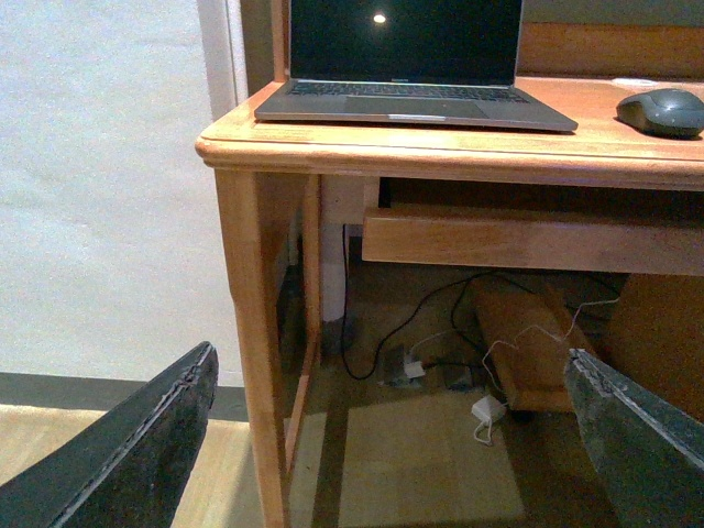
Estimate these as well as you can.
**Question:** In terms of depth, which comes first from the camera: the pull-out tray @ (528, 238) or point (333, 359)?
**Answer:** the pull-out tray @ (528, 238)

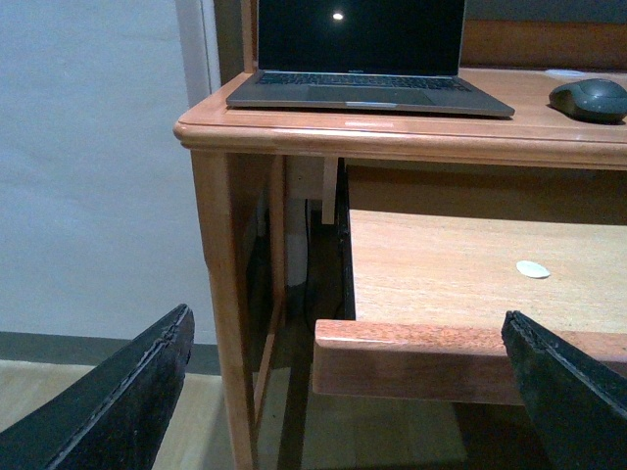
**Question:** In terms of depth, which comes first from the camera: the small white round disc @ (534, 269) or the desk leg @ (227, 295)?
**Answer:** the small white round disc

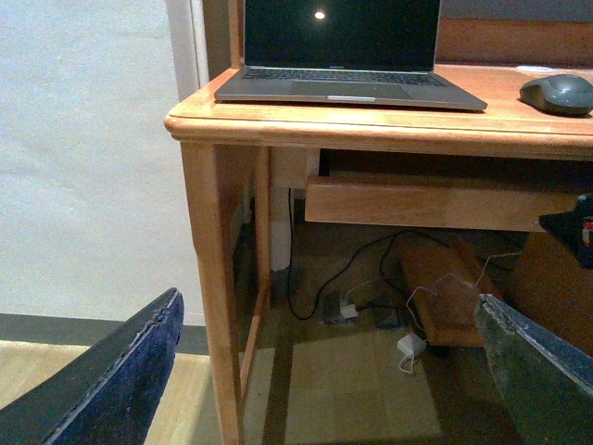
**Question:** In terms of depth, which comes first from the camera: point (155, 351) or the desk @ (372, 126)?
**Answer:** point (155, 351)

